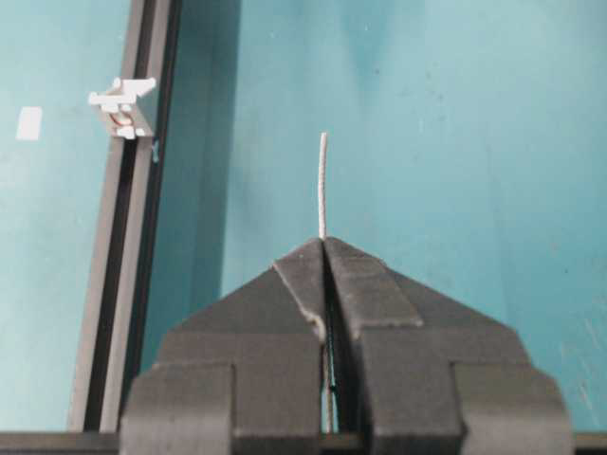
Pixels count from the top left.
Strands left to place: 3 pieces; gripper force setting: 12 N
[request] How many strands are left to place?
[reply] 3 pieces
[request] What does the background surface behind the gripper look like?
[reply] It is a flat, blue-green surface with a metal rail running along its left side.
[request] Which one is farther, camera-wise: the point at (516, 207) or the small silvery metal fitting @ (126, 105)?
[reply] the point at (516, 207)
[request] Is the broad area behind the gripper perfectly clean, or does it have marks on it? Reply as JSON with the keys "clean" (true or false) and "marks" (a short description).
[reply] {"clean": false, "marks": "small scattered specks and scuffs"}
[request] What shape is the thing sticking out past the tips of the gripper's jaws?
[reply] It is long, thin and nearly straight, like a strand.
